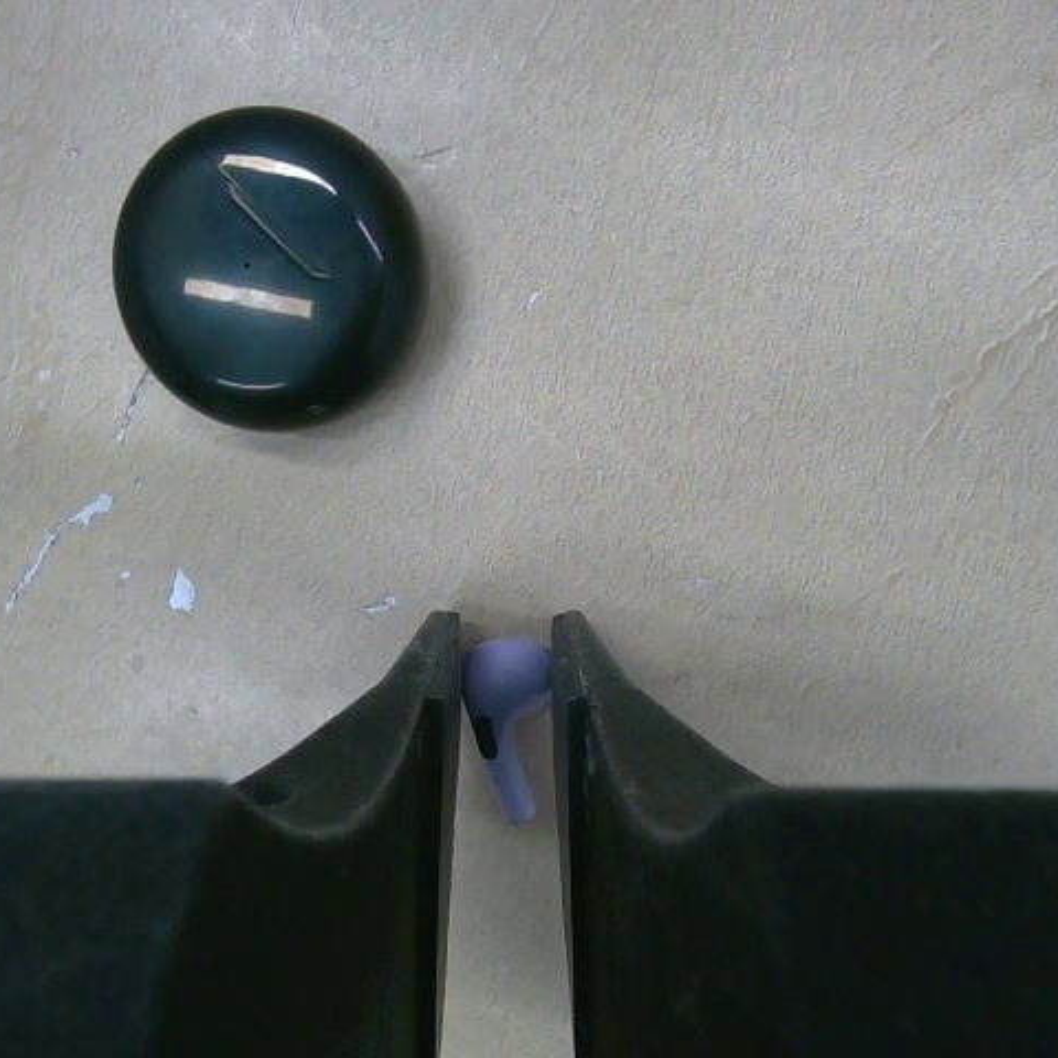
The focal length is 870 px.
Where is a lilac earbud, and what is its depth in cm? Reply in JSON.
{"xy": [503, 702], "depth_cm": 14.4}
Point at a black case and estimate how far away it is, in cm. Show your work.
Position in the image: (267, 265)
Endpoints: (266, 109), (266, 426)
Size in pixels = 426 − 109 = 317 px
Actual size ≈ 4.7 cm
Depth = focal length × actual size / size in pixels = 870 × 4.7 / 317 = 12.9 cm
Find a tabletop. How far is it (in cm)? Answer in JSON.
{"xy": [854, 331], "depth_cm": 14.3}
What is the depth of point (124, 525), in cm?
15.6
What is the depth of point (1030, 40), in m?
0.135
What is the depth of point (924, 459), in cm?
14.5
